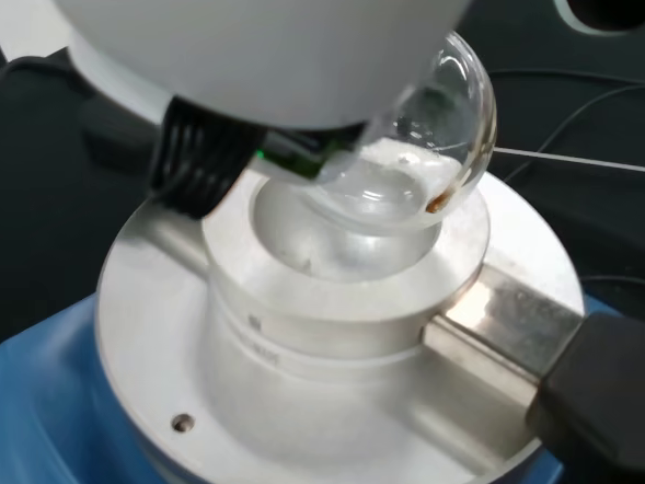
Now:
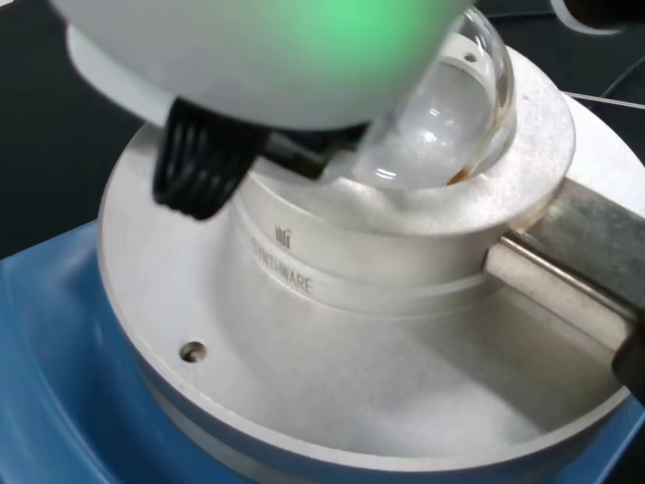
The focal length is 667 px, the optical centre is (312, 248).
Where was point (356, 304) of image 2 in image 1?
[318, 375]
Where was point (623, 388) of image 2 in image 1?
[535, 438]
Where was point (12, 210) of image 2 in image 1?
[4, 281]
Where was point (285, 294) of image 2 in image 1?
[258, 367]
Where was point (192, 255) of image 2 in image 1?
[178, 336]
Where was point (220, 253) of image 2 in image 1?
[202, 333]
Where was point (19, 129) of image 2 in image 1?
[6, 202]
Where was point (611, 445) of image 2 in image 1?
[539, 480]
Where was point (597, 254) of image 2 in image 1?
[508, 329]
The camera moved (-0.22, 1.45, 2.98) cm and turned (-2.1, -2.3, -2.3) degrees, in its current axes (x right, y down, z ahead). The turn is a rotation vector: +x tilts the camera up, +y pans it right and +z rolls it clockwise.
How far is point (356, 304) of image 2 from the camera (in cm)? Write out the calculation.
Same point in image 1: (318, 375)
Lens distortion: small
With the camera's turn undone = (318, 375) rotated by (2.1, 2.3, 2.3) degrees = (340, 351)
Parallax in y = 351 - 304 = 47 px
Pixels from centre = 351 - 248 = 103 px
Depth = (focal length * move down - pixels from centre * move ahead) / parallax = (667 * 1.45 - 103 * 2.98) / 47 = (967.15 - 306.94) / 47 = 660.21 / 47 = 14.0 cm
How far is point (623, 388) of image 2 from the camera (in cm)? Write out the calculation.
Same point in image 1: (535, 438)
Lens distortion: small
With the camera's turn undone = (535, 438) rotated by (2.1, 2.3, 2.3) degrees = (555, 424)
Parallax in x = 555 - 623 = -68 px
Pixels from centre = 555 - 312 = 243 px
Depth = (focal length * move right - pixels from centre * move ahead) / parallax = (667 * (-0.22) - 243 * 2.98) / (-68) = (-146.74 - 724.14) / (-68) = -870.88 / (-68) = 12.8 cm
